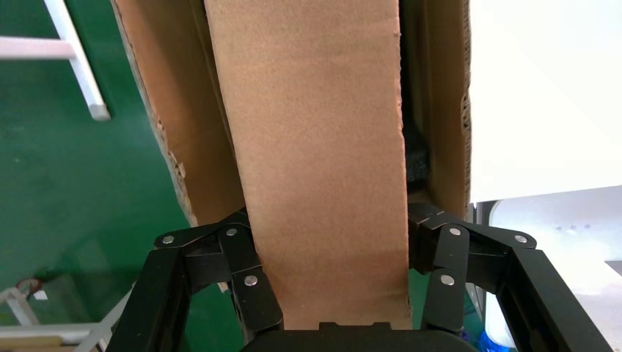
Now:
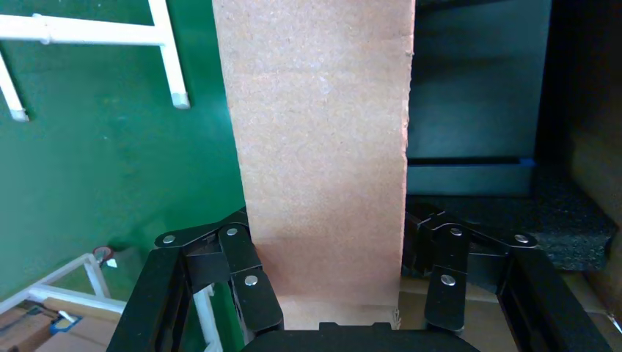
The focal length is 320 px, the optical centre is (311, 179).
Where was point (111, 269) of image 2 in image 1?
[40, 301]
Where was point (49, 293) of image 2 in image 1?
out of view
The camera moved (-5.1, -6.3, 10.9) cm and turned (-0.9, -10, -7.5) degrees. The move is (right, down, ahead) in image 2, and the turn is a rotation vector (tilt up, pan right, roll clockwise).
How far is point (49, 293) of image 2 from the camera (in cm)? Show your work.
Match in image 1: out of view, so can't triangulate
Depth by eye ≈ 131.7 cm
